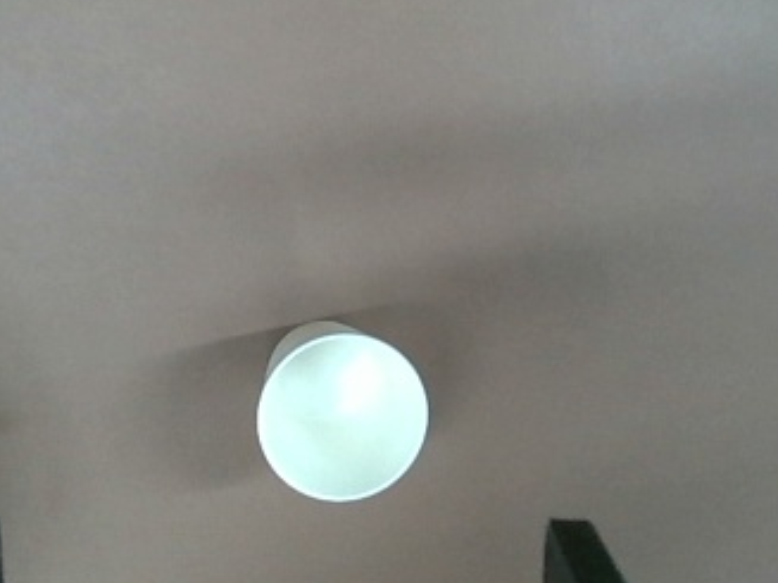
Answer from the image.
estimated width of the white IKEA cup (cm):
7.5
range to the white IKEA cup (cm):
41.6
